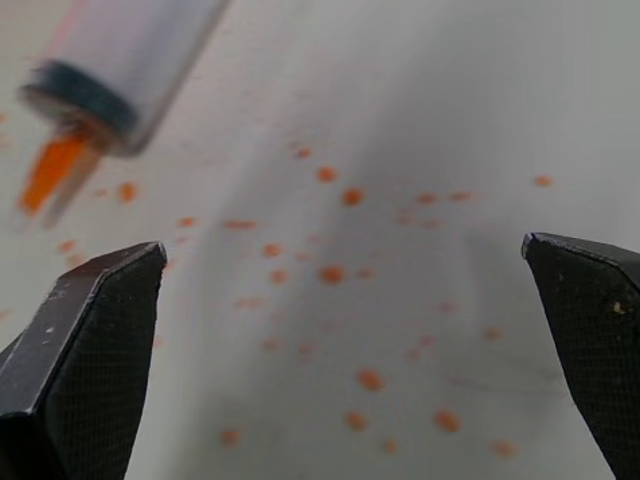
How far off is pixel (260, 203) from whoever took this picture? Use centimeters. Round it.
=> Roughly 16 cm
I'm wondering how far pixel (260, 203) is from pixel (445, 89). Use centimeters. Round it.
=> Roughly 7 cm
how far away is pixel (186, 49) from the camera in this shot
Use centimeters. Round it.
=> Roughly 17 cm
Depth of pixel (391, 159) from the viewer? Use centimeters. Round it.
=> Roughly 16 cm
Distance, pixel (174, 55) to pixel (484, 104)? Use centimeters. Round it.
=> Roughly 10 cm
How far away from the viewer does pixel (344, 61) sit? Use centimeters. Round it.
=> Roughly 17 cm
Pixel (174, 55) is how far from the camera? Use centimeters. Round it.
=> Roughly 17 cm
